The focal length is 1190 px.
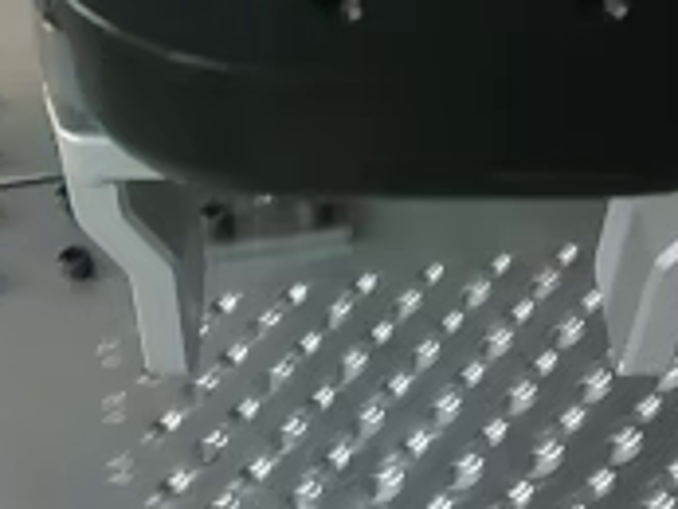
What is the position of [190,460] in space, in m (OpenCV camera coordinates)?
(-0.037, 0.051, 0.293)

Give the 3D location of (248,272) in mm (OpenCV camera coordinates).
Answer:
(-26, 5, 344)

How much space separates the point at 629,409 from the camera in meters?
0.30

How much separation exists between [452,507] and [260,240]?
0.10 m

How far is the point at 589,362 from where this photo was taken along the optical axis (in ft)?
1.03

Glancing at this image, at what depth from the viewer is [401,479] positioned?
0.29m

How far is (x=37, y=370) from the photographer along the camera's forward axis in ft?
1.04

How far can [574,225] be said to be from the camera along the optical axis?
0.35m

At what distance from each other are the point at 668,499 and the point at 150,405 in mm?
130

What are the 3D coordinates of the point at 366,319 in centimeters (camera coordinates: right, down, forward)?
(0.8, 1.8, 32.8)

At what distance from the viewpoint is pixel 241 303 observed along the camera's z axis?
0.33 metres

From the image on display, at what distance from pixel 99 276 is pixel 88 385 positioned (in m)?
0.04

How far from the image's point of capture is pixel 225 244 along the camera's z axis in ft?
1.14

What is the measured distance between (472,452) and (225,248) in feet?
0.33

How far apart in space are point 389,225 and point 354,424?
77mm

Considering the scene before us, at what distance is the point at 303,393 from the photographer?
1.013ft

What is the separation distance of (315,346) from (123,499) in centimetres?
6.9

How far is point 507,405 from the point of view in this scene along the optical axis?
30.8 centimetres
